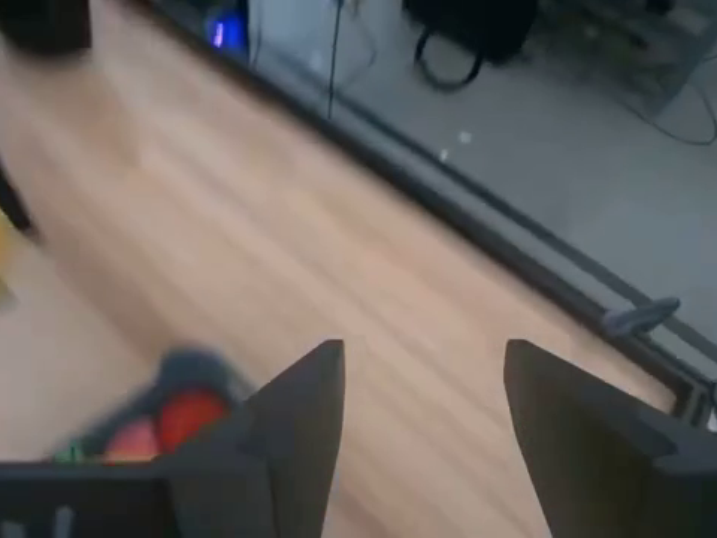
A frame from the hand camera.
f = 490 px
Between the point at column 453, row 108 and the point at column 212, row 386, the one closer to the camera is the point at column 212, row 386.
The depth of the point at column 480, row 129 is 2.00 m.
The camera sees the point at column 333, row 81 at a depth of 2.03 m.
The point at column 553, row 174 lies at roughly 1.91 m from the camera.
